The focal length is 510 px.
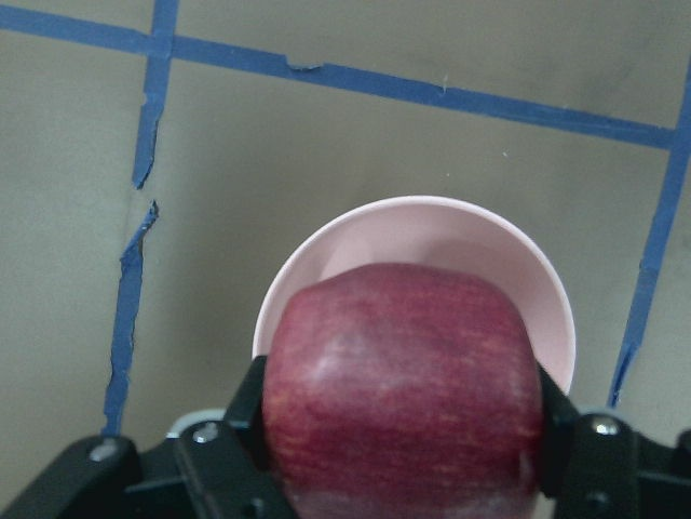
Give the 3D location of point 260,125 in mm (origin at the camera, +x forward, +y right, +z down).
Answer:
(224, -41, -58)

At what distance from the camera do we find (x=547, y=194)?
23.7 centimetres

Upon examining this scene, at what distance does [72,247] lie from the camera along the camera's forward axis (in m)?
0.226

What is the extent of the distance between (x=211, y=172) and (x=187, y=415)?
0.374 feet

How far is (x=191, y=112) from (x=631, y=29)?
0.201 m

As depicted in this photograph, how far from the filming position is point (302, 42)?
0.220 m

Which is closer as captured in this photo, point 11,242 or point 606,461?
point 606,461

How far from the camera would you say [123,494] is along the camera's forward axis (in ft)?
0.319

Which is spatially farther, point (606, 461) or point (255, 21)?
point (255, 21)

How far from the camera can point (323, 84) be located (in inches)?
8.80

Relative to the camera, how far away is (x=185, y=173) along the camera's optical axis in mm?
225

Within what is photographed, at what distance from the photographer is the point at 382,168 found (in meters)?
0.230

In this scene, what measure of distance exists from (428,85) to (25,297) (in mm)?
205

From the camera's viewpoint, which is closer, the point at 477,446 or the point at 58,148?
the point at 477,446

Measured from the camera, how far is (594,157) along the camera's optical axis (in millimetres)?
236

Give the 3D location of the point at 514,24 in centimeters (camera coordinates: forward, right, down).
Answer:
(22.5, 7.1, -10.4)

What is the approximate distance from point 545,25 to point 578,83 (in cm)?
3.0

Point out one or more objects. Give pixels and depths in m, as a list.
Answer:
- bowl (464, 243): 0.205 m
- apple (402, 383): 0.112 m
